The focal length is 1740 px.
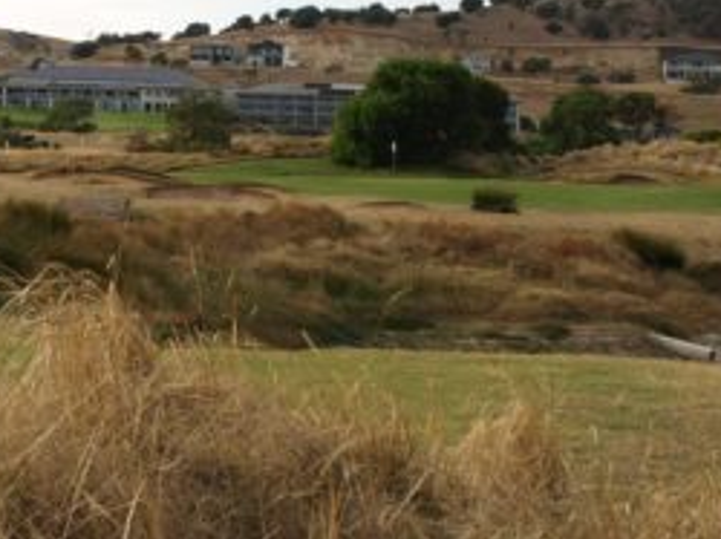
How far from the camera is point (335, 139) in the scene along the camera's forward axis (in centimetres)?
7332

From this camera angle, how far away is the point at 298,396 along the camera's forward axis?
9.11 m

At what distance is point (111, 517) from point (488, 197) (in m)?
41.6

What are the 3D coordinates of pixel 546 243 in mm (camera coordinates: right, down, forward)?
(3990, -559, 37313)

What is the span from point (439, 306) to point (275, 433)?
25.1 m

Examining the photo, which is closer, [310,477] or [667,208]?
[310,477]

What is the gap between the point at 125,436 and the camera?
21.2ft

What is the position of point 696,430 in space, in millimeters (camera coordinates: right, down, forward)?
(2271, 1088, 11833)

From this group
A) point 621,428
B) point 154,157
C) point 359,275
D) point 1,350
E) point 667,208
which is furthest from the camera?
point 154,157

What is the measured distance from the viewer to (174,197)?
153ft

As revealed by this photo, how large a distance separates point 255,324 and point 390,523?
18.0 m

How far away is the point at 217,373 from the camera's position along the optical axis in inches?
307

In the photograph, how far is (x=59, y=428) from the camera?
6341 millimetres

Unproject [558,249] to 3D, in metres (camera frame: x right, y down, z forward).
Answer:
(4.16, -0.43, 36.66)

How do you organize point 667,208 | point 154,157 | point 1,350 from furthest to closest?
point 154,157 → point 667,208 → point 1,350

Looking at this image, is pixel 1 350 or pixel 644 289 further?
pixel 644 289

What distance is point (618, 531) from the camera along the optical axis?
22.0 ft

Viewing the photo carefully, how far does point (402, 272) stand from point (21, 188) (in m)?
16.3

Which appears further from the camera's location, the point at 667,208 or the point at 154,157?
the point at 154,157

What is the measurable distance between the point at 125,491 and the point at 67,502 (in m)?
0.20

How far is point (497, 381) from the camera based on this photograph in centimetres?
1383

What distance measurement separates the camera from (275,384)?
8.62 meters

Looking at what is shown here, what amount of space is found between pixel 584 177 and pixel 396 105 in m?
8.53
